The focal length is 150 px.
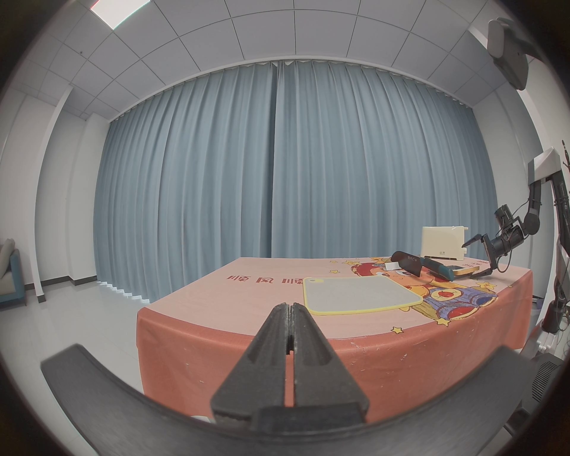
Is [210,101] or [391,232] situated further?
[210,101]

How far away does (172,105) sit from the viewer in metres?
1.32

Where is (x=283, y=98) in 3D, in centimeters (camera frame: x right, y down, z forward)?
(-1.5, -123.2, 120.5)

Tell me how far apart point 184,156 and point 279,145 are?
3.133 ft

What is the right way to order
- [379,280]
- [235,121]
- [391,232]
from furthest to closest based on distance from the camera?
[235,121], [391,232], [379,280]

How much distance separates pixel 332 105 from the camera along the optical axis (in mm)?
1193

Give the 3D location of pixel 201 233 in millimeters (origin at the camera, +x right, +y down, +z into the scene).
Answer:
(-740, 50, 1277)

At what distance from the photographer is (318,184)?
1201mm

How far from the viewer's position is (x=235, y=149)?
1256mm

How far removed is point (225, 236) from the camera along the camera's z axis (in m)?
1.26

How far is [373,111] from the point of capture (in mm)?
1164

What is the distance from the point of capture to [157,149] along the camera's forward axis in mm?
1319

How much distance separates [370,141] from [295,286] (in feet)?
4.70

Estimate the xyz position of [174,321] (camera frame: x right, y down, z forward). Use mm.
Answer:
(-181, 155, 196)

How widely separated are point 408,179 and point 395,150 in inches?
11.41

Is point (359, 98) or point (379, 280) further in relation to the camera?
point (359, 98)

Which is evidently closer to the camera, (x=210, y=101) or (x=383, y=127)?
(x=383, y=127)

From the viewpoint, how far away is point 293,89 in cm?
121.2

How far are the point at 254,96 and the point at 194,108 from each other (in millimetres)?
699

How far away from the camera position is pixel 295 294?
33.7 centimetres

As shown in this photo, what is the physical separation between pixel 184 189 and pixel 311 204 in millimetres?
1183

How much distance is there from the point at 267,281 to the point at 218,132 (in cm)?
149.0

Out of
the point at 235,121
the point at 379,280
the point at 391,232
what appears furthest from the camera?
the point at 235,121
